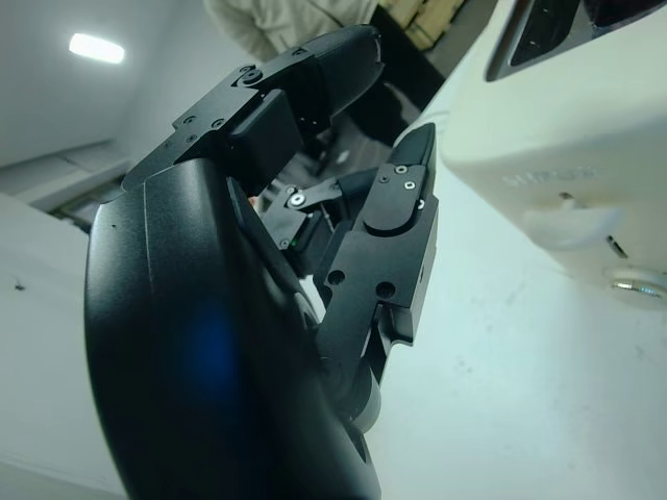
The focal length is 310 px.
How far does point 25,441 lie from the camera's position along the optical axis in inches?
69.59

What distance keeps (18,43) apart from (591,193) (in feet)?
11.002

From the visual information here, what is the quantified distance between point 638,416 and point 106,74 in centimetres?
400.6

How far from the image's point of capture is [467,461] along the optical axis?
9.01 inches

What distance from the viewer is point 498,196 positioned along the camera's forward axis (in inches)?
6.28

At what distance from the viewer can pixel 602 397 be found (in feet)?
0.613

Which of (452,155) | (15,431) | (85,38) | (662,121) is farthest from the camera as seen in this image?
(85,38)

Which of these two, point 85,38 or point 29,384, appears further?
point 85,38

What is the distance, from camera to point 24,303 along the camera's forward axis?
2.175 metres

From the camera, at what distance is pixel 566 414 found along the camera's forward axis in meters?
0.197

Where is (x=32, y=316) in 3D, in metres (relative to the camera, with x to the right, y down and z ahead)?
(-2.084, 0.528, 2.166)

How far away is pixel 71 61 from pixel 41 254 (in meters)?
1.633

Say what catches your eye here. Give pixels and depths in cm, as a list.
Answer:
- toaster (584, 126): 10.8 cm

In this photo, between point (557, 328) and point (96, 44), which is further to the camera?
point (96, 44)

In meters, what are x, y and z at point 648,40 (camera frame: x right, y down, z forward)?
(0.108, -0.068, 0.098)

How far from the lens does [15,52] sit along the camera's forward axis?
213.9 centimetres

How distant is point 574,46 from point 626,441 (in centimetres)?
21.1

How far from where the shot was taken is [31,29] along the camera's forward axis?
2.127 meters
